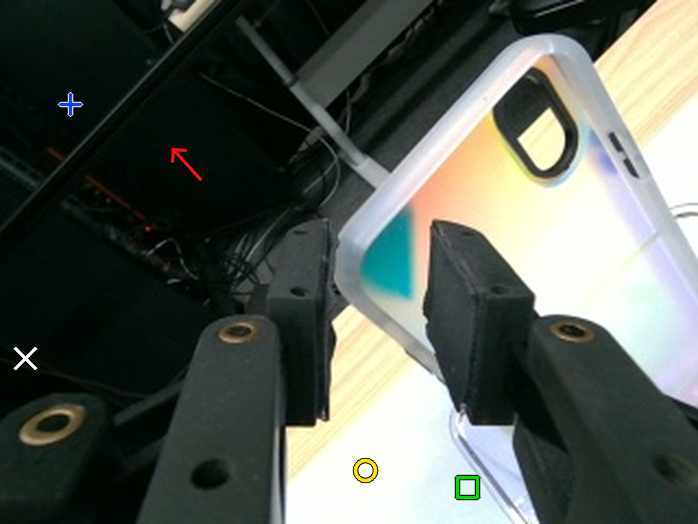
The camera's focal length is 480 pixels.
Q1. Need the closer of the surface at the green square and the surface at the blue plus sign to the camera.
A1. The surface at the green square

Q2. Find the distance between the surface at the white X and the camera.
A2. 0.989 m

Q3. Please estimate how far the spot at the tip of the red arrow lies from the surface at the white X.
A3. 0.741 m

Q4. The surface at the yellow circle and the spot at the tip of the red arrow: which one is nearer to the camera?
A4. The surface at the yellow circle

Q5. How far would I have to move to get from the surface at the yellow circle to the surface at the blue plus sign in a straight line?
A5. 1.468 m

